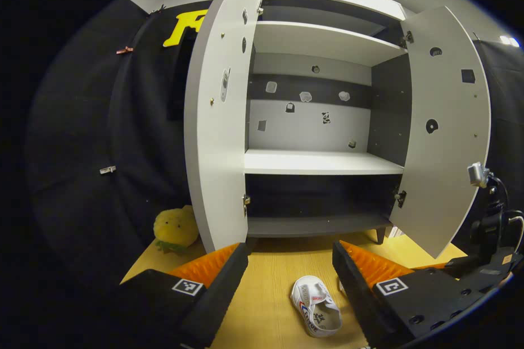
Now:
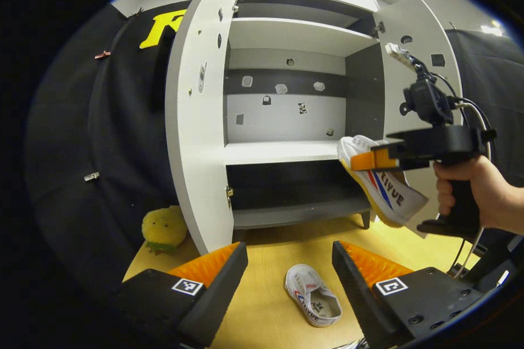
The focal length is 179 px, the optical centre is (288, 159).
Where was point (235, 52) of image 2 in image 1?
[259, 56]
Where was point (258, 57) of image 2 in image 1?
[283, 62]
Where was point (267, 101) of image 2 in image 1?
[291, 108]
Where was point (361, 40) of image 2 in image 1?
[388, 50]
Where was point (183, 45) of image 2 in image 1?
[204, 49]
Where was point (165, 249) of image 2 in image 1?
[175, 249]
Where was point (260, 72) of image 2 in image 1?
[284, 78]
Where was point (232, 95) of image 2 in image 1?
[255, 101]
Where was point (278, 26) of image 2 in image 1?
[304, 31]
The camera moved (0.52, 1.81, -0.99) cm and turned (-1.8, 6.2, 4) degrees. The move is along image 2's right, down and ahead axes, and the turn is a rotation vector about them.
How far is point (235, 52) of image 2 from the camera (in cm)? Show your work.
Same point in image 1: (259, 56)
Lens distortion: too large to triangulate
Estimated depth ≈ 54.9 cm
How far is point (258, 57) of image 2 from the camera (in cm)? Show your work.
Same point in image 1: (283, 62)
Lens distortion: too large to triangulate
Estimated depth ≈ 57.8 cm
